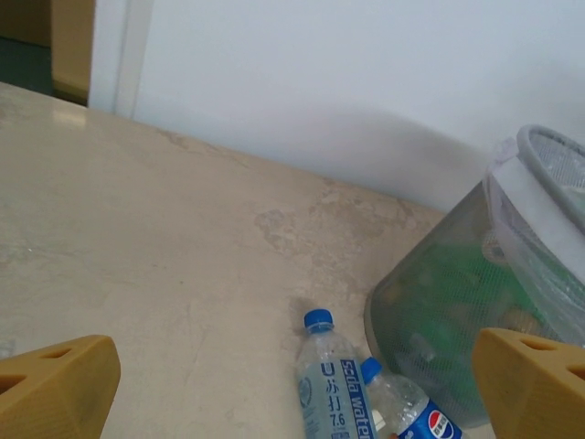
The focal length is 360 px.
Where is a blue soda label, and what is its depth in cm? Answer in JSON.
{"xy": [332, 389], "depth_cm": 33.2}
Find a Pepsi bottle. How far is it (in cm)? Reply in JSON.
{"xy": [405, 413], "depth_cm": 36.1}
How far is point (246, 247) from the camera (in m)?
0.470
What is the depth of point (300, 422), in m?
0.355
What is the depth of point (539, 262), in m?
0.273
